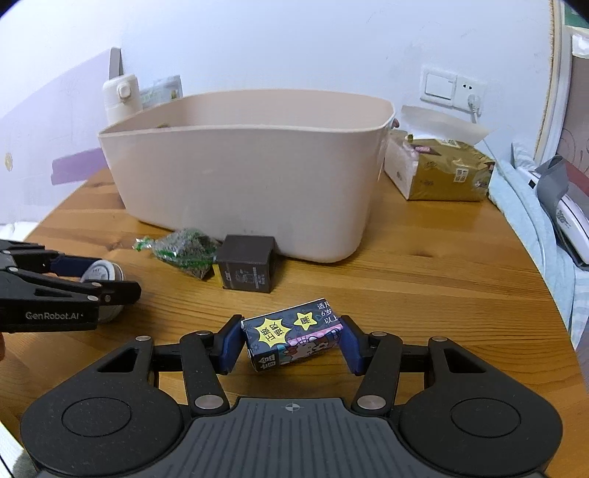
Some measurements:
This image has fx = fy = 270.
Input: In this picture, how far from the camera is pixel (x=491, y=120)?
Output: around 48.9 centimetres
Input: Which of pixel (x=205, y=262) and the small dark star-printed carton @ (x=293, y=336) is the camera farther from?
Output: pixel (x=205, y=262)
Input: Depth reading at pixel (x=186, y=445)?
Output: around 4.1 centimetres
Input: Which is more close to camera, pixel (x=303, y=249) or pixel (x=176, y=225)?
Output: pixel (x=303, y=249)
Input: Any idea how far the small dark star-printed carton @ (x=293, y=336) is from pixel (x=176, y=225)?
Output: around 18.3 centimetres
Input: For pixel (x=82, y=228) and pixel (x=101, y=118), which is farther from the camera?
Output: pixel (x=101, y=118)
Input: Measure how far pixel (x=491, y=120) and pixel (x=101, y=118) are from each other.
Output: around 102.0 centimetres
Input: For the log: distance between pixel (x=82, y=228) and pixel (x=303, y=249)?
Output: around 30.5 centimetres
